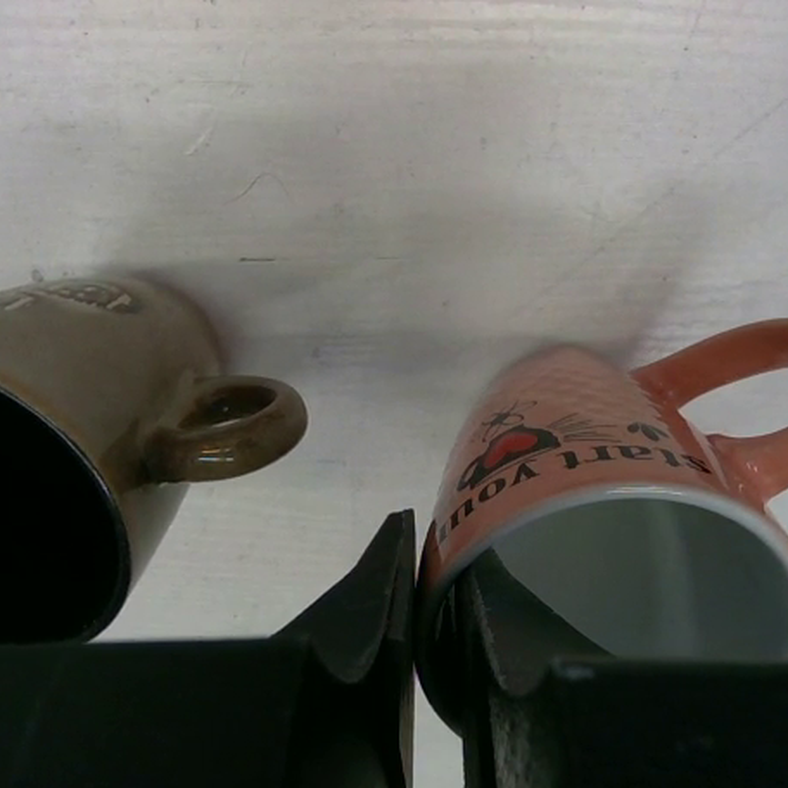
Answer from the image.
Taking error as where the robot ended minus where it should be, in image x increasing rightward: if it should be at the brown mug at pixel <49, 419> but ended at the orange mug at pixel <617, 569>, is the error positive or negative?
positive
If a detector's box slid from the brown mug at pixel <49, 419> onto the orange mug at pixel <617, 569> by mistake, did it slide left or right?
right
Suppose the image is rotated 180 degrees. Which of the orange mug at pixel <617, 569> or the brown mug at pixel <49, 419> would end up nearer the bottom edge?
the brown mug
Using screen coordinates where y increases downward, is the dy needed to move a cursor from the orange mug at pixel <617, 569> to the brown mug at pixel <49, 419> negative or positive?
negative
